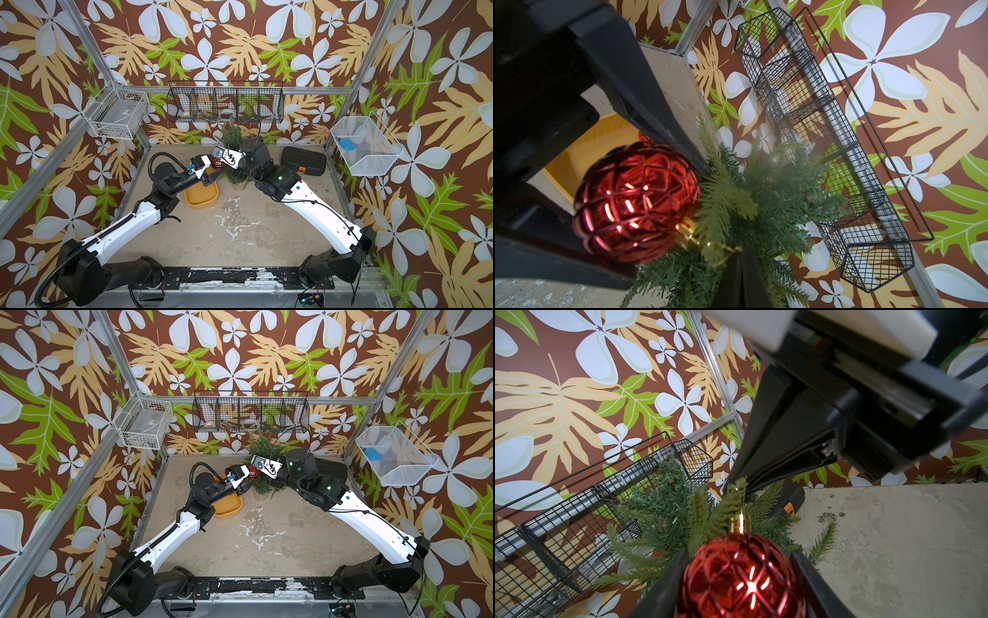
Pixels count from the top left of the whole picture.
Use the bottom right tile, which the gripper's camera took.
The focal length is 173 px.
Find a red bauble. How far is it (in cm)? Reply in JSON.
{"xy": [742, 576], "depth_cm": 6.4}
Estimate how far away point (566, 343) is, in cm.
39.8
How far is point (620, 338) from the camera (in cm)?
48.9
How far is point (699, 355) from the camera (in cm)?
72.1
